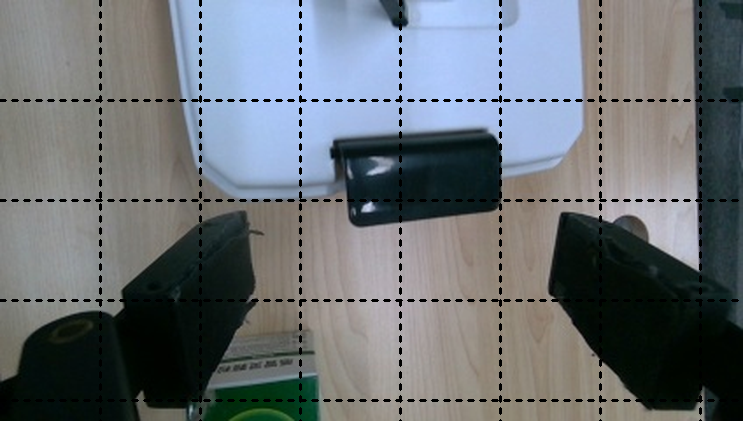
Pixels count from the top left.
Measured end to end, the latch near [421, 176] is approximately 6.4 cm.
